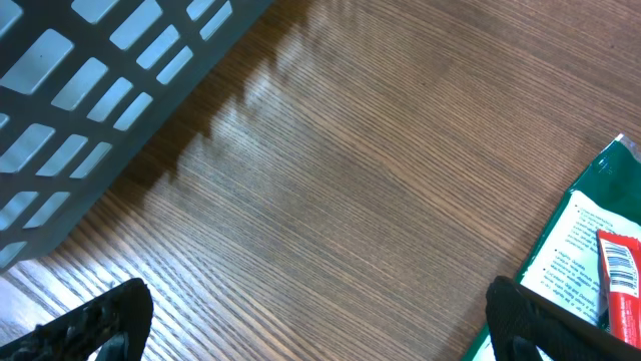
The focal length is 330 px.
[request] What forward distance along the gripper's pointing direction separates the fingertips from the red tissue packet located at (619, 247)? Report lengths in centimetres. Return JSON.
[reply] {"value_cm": 9.2}
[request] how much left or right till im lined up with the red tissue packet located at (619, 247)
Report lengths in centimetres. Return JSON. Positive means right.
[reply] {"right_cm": 18.6}
